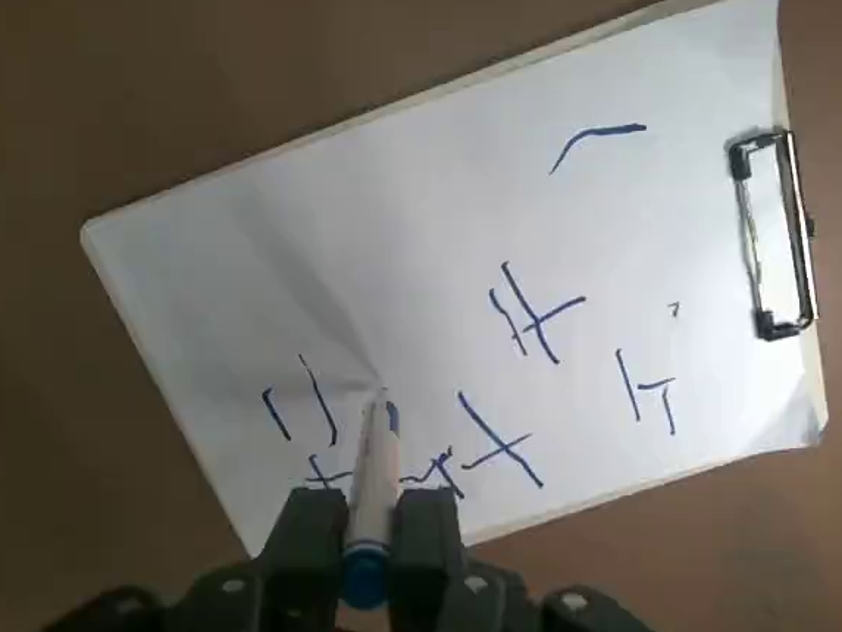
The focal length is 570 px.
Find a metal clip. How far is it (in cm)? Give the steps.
Location: (776, 234)
Edges: (759, 131), (792, 335)
Apparent span = √((792 − 759)² + (335 − 131)²) = 207 px
True span ≈ 9.7 cm
Depth = focal length × true span / apparent span = 570 × 9.7 / 207 = 26.7 cm
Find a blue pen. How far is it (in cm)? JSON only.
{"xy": [372, 476], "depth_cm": 15.9}
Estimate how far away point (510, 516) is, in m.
0.301
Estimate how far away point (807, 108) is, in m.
0.244
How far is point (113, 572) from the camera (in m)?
0.305
